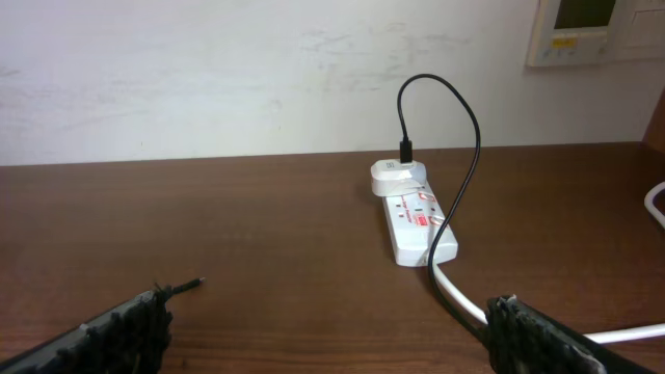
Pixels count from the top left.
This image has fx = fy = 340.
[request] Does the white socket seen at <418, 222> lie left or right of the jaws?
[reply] Right, that's it.
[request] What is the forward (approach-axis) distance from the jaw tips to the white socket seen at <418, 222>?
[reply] Around 10.0in forward.
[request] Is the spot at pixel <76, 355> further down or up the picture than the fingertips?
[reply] The spot at pixel <76, 355> is further down in the picture.
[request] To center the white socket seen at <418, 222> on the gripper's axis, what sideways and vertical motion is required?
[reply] It's 3.8in right and 4.8in down.
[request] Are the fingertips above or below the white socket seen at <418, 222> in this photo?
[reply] In the photo, the fingertips are below the white socket seen at <418, 222>.
